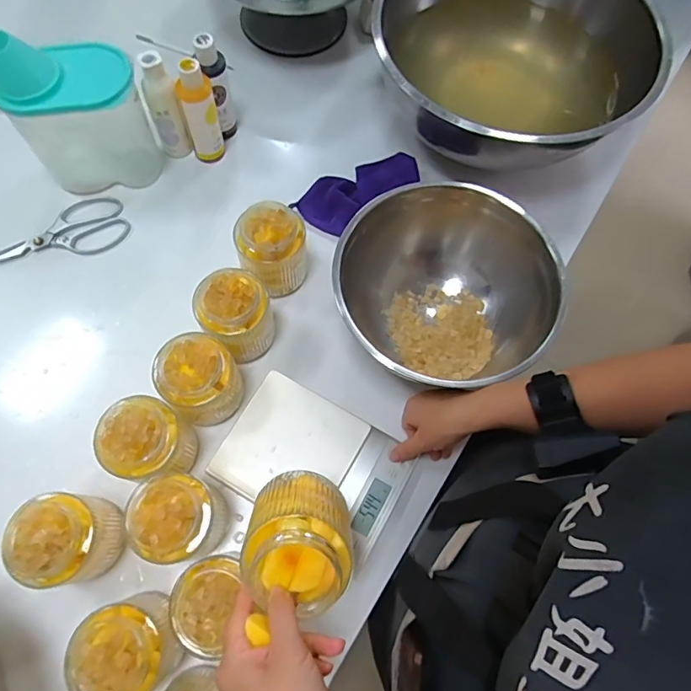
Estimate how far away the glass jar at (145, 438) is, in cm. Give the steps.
Endpoints: (92, 439), (198, 439)
Physical span: about 11.4 cm
Apparent span = 198 - 92 = 106 px
Focal length: about 480 px
Depth = focal length * physical span / apparent span = 480 * 11.4 / 106 = 51.6 cm
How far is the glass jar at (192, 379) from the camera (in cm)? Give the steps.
Endpoints: (199, 332), (199, 426)
Physical span: about 10.7 cm
Apparent span = 426 - 332 = 94 px
Depth = focal length * physical span / apparent span = 480 * 10.7 / 94 = 54.6 cm
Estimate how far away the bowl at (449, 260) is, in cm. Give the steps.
Endpoints: (331, 282), (563, 282)
Physical span: about 28.3 cm
Apparent span = 563 - 331 = 232 px
Depth = focal length * physical span / apparent span = 480 * 28.3 / 232 = 58.6 cm
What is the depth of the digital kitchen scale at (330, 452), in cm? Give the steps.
Endpoints: (236, 421), (392, 510)
Physical span: about 20.8 cm
Apparent span = sqrt((392 - 236)^2 + (510 - 421)^2) = 180 px
Depth = focal length * physical span / apparent span = 480 * 20.8 / 180 = 55.5 cm
